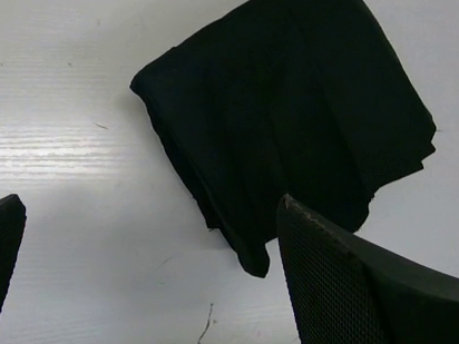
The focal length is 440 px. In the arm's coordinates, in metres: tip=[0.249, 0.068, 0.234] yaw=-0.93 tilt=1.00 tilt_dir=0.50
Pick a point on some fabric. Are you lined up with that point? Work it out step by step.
Fabric: at (290, 96)
Going straight down, the gripper lands at: (104, 199)
Error right in the image ≈ 0.147 m
Error up in the image ≈ 0.085 m
Image right, in the arm's axes = (cos(yaw), sin(yaw)) = (cos(-0.93), sin(-0.93)) = (0.598, -0.802)
Image up, in the arm's axes = (-sin(yaw), cos(yaw)) = (0.802, 0.598)
Move = error right × image right + error up × image up = 0.147 × (0.598, -0.802) + 0.085 × (0.802, 0.598) = (0.156, -0.067) m
Goal = tip + move = (0.249, 0.068) + (0.156, -0.067) = (0.405, 0.001) m
Distance to move = √(0.156² + (-0.067)²) = 0.170 m
Lined up (within 0.02 m)? 0.170 ≥ 0.02, so no
